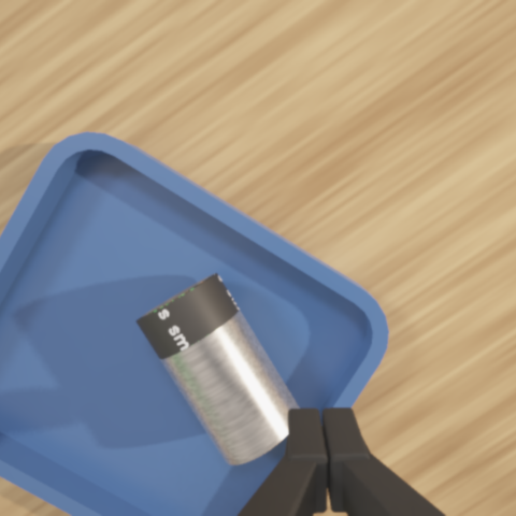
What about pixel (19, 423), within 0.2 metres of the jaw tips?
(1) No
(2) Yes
2
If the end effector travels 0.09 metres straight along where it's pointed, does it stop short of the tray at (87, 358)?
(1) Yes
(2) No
2
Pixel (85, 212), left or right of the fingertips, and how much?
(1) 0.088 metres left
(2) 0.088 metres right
1
